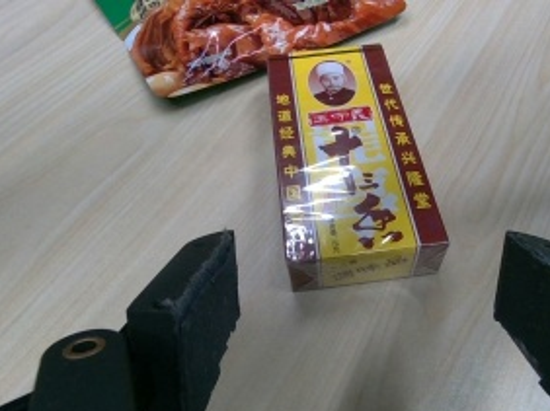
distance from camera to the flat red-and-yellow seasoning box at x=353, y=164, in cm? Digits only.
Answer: 17.0
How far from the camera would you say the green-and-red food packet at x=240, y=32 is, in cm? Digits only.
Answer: 24.2
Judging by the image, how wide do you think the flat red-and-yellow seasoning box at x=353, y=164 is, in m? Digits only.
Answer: 0.058
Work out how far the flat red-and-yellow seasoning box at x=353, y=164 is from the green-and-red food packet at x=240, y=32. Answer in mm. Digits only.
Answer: 130
